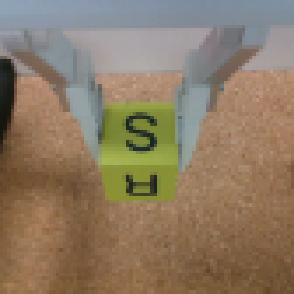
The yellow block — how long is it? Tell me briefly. around 0.048 metres
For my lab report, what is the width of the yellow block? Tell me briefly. It's about 0.034 metres across.
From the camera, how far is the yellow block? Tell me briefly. 0.167 metres, roughly.
